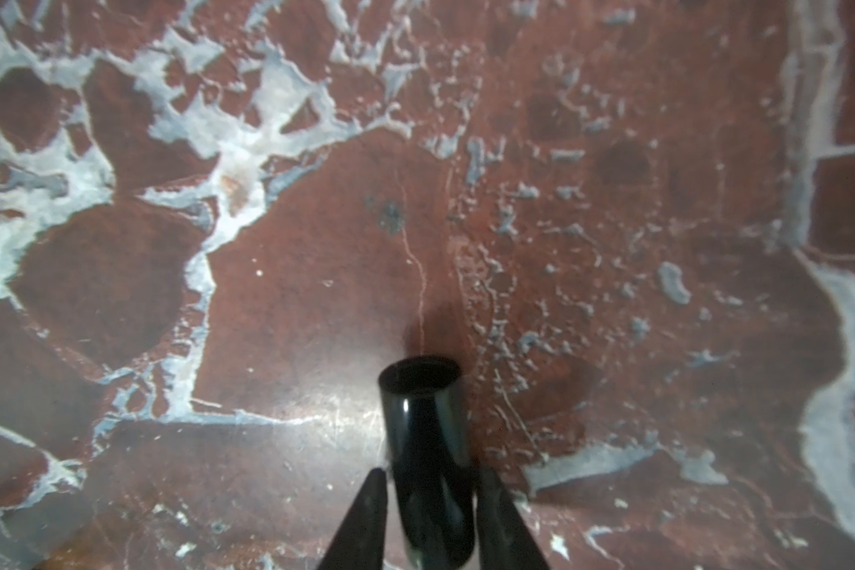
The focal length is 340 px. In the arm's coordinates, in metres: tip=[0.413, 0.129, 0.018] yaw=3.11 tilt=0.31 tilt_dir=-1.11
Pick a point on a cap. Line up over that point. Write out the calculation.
Cap: at (428, 454)
Going straight down, the gripper lands at: (431, 486)
Gap right in the image ≈ 0.000 m
Gap up in the image ≈ 0.018 m
Image right, in the arm's axes = (cos(yaw), sin(yaw)) = (cos(3.11), sin(3.11)) = (-1.000, 0.032)
Image up, in the arm's axes = (-sin(yaw), cos(yaw)) = (-0.032, -1.000)
Move = gap right * image right + gap up * image up = 0.000 * (-1.000, 0.032) + 0.018 * (-0.032, -1.000) = (-0.001, -0.018) m
Goal = tip + move = (0.413, 0.129) + (-0.001, -0.018) = (0.412, 0.111) m
Length of the move = sqrt((-0.001)^2 + (-0.018)^2) = 0.018 m
Lined up before the move (within 0.02 m)? 0.018 < 0.02, so yes
